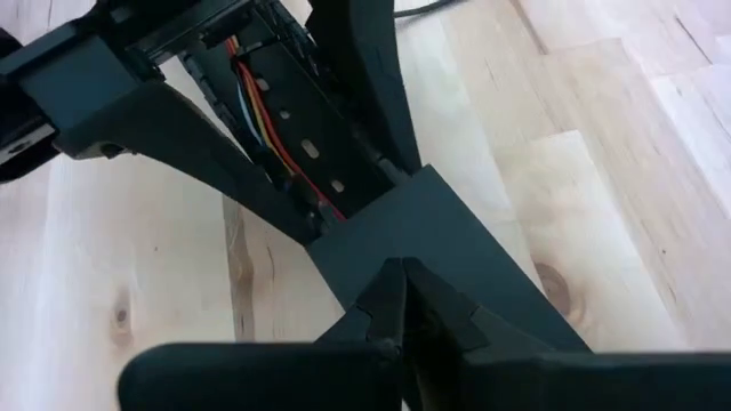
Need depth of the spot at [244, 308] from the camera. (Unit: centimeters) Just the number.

15.6

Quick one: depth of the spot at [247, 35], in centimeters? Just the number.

13.4

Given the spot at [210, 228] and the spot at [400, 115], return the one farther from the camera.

spot at [210, 228]

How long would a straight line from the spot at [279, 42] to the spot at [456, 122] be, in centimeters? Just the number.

8.7

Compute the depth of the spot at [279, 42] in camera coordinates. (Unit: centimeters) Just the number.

13.5

